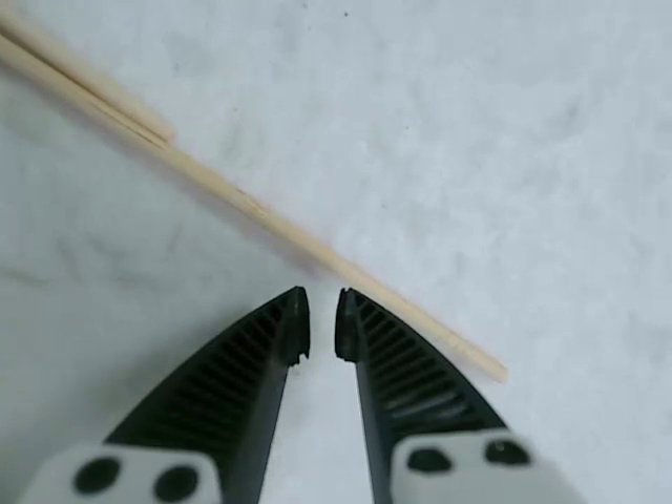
Input: Is the surface at x=349, y=311 more than 3 inches from where the picture was taken?
Output: yes
Input: Estimate depth: the surface at x=324, y=422. A rough figure will do.
Output: 6 inches
Input: please estimate depth for the surface at x=444, y=93
A rough figure will do.
Output: 7 inches
Input: Estimate the camera's range to the surface at x=17, y=64. A rough figure will do.
Output: 5 inches
Input: Distance of the surface at x=600, y=204 from the lens? A rough figure will do.
Output: 8 inches
